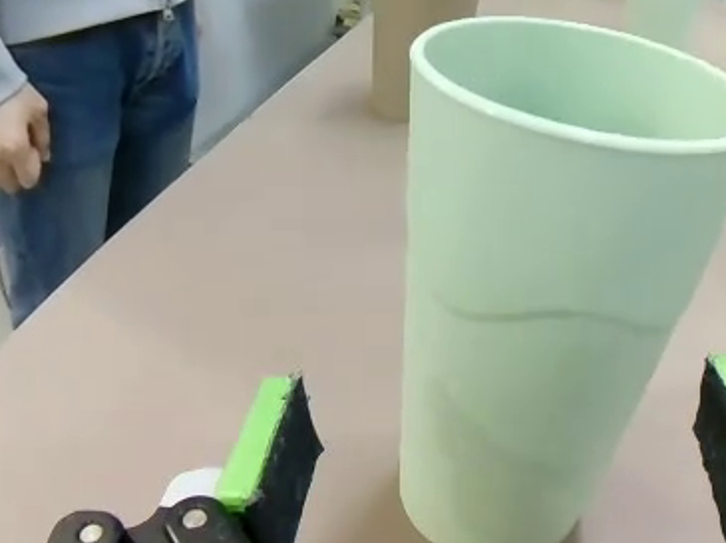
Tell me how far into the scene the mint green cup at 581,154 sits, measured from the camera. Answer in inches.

5.5 in

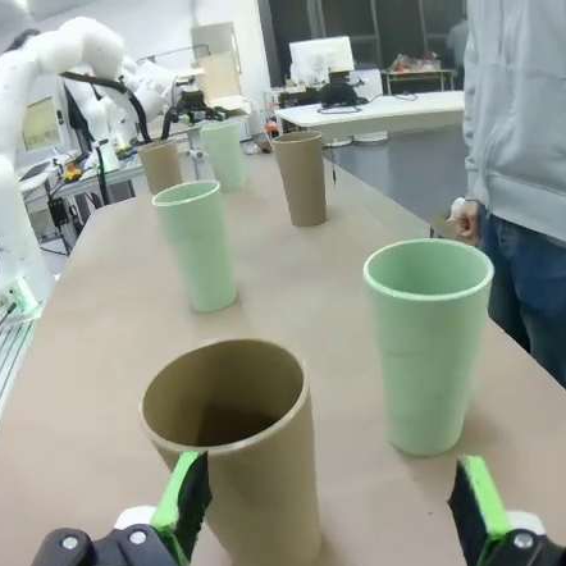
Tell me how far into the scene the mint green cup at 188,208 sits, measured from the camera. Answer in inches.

20.3 in

